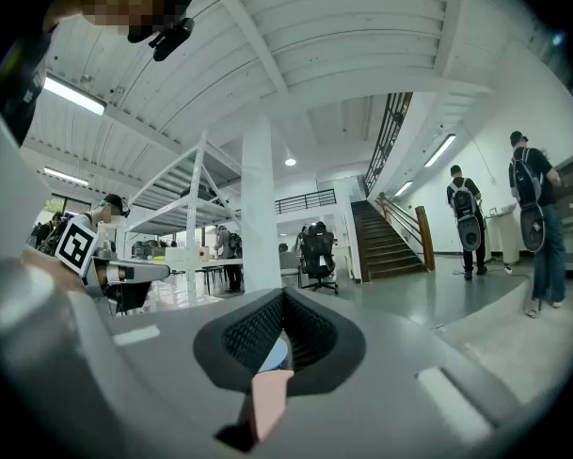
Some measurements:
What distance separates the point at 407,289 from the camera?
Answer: about 162 centimeters
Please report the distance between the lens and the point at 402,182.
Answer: about 348 centimeters
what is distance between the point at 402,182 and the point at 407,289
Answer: about 337 centimeters
